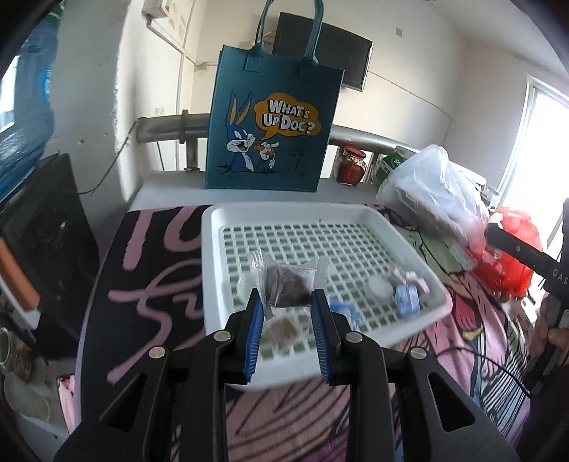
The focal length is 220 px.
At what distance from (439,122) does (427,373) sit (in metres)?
2.660

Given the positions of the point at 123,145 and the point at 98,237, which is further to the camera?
the point at 98,237

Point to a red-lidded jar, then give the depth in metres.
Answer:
(352, 165), 0.542 metres

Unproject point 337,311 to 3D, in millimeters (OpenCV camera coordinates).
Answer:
(53, 75, 213)

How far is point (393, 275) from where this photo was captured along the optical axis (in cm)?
27.2

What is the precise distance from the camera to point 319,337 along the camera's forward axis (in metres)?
0.087

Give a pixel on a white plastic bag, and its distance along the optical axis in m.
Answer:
(430, 192), 0.452 m

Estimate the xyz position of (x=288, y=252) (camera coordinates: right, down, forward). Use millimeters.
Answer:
(4, 19, 301)

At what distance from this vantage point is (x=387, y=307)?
0.249 m

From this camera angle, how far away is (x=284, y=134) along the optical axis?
42.0 cm

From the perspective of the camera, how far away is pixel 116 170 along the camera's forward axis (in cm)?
30.6

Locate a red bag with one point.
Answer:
(512, 256)

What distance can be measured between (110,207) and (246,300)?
0.357 meters

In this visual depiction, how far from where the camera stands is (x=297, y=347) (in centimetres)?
19.3

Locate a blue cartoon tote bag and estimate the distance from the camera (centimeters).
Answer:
(270,124), 40.0 centimeters

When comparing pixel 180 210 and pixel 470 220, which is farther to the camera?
pixel 470 220

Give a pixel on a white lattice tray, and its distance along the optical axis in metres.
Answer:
(285,211), 0.349 metres

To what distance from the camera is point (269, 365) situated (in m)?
0.173

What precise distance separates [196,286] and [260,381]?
138 mm

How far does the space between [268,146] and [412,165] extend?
347 millimetres

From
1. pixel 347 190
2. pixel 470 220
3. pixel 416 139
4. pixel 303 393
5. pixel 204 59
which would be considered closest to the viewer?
pixel 303 393

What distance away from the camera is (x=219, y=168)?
1.362 feet
